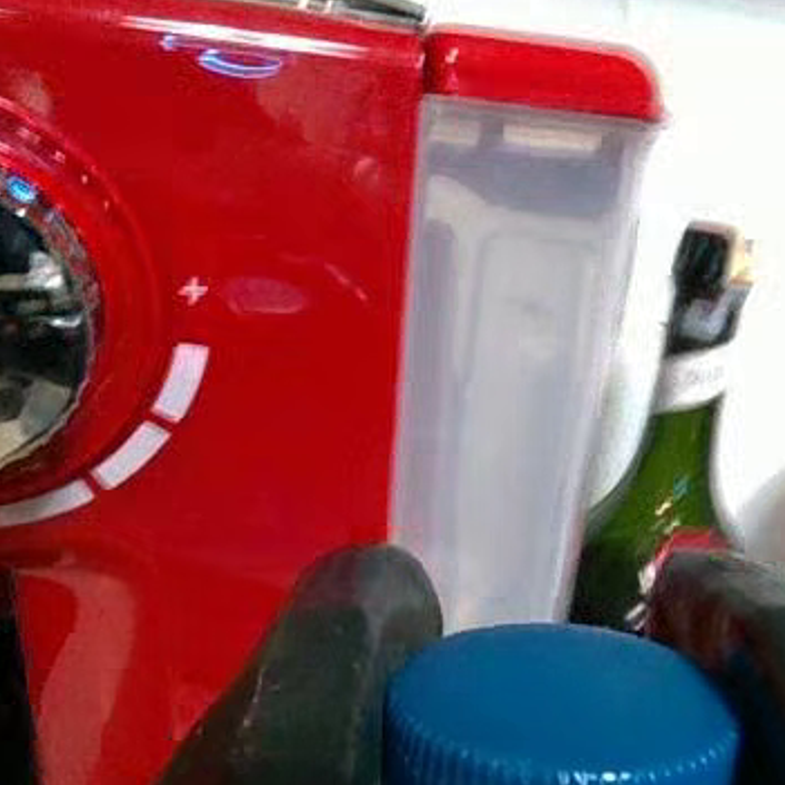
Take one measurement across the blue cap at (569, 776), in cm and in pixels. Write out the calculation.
Real size: about 2.7 cm
Opposite edges: (385, 776), (732, 776)
Size in the image = 732 - 385 = 347 px
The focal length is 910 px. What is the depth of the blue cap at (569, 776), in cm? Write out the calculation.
Depth = focal length * real size / size in the image = 910 * 2.7 / 347 = 7.1 cm
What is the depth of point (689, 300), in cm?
36.2
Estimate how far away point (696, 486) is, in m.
0.385
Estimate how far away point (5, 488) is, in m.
0.156
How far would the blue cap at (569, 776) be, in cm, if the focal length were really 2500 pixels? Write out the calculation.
Depth = focal length * real size / size in the image = 2500 * 2.7 / 347 = 19.5 cm
